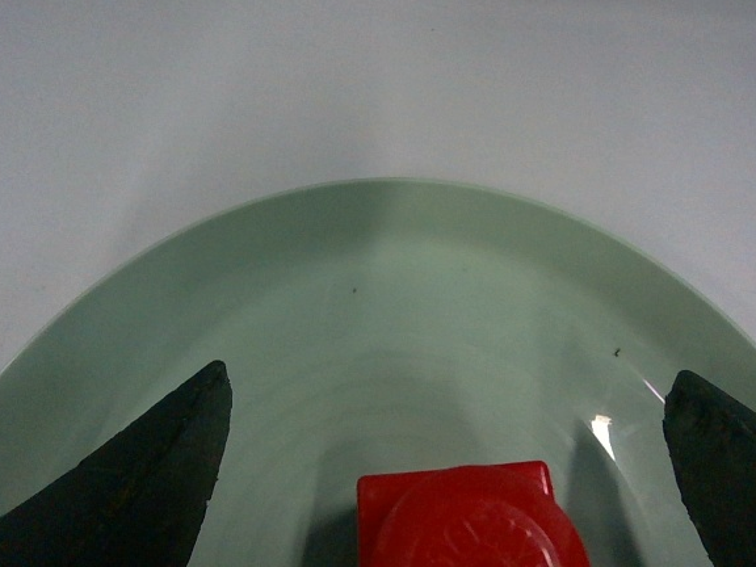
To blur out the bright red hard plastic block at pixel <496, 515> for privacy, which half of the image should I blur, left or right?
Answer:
right
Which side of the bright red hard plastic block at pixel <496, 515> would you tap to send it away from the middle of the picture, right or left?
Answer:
left
